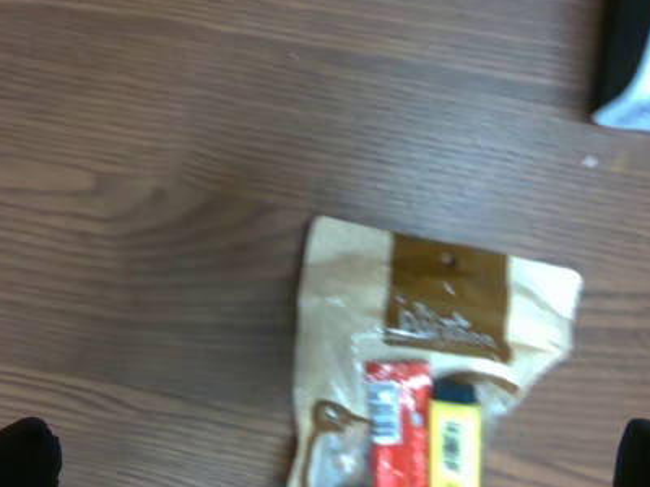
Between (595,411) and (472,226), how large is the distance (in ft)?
0.436

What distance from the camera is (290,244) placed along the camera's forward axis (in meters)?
0.302

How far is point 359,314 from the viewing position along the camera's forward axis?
26.6cm

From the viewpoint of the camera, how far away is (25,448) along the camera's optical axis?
85 millimetres

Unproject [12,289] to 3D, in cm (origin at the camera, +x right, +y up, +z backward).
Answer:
(-18.5, -2.8, -31.1)

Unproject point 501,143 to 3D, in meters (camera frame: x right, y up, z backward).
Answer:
(0.097, 0.055, -0.292)

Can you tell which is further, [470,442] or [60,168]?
[60,168]

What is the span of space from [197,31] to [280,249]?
12.8 centimetres

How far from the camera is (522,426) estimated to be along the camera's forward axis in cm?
30.7

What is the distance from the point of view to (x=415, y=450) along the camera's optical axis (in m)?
0.268

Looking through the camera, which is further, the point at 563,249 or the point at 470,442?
the point at 563,249

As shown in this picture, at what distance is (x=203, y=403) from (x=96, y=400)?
2.59 inches

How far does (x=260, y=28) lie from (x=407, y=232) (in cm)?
13.8

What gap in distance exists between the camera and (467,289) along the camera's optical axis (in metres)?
0.282

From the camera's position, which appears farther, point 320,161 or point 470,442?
point 320,161

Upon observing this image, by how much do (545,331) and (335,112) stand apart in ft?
0.545

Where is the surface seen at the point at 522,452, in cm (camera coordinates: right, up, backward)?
(11.8, -12.4, -30.9)

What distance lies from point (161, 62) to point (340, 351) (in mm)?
186

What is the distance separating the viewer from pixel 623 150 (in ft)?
0.952

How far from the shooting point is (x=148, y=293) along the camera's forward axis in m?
0.308

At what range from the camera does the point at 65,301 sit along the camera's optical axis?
1.017 feet
